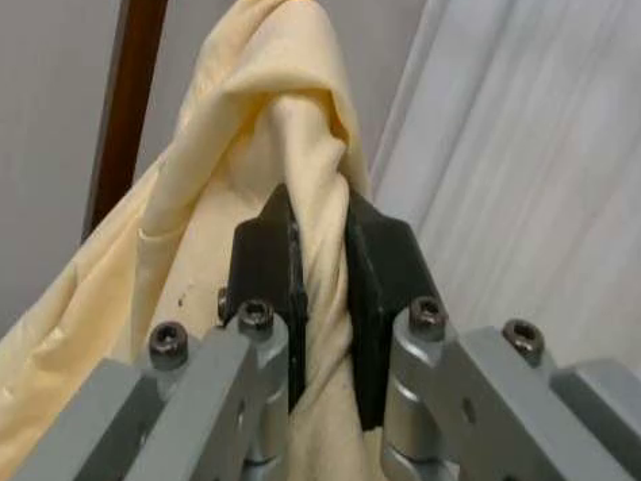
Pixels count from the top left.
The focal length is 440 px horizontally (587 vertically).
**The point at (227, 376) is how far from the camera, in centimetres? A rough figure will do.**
7 cm.

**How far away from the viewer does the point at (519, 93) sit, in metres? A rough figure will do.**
0.59 m.

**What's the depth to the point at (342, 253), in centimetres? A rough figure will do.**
12 cm.

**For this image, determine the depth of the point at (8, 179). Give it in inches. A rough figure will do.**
20 in.

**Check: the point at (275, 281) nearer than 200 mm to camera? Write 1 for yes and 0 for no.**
1

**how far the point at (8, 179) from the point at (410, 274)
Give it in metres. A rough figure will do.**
0.58 m.

